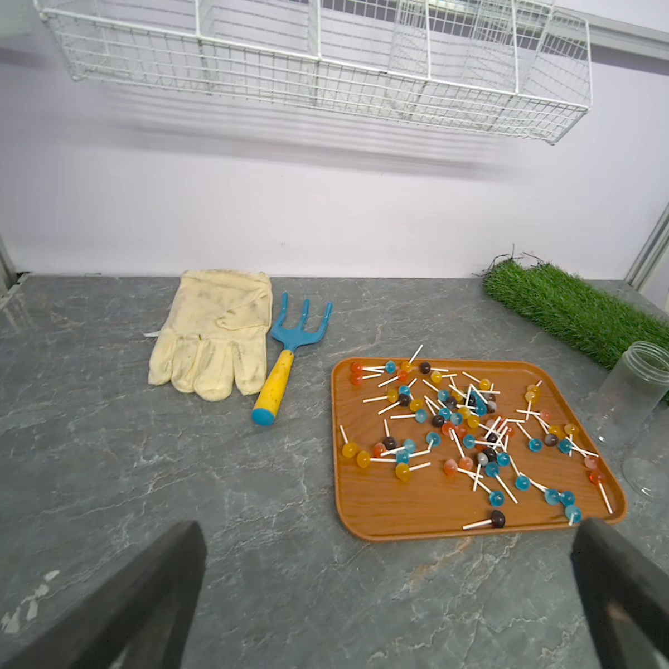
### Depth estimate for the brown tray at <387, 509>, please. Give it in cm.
About 35.2 centimeters

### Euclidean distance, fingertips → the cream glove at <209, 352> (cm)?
About 41.7 centimeters

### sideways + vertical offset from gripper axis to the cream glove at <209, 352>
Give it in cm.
Left: 20.6 centimeters / down: 14.0 centimeters

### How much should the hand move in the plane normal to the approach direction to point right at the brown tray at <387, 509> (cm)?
Right: 0.8 centimeters / down: 21.2 centimeters

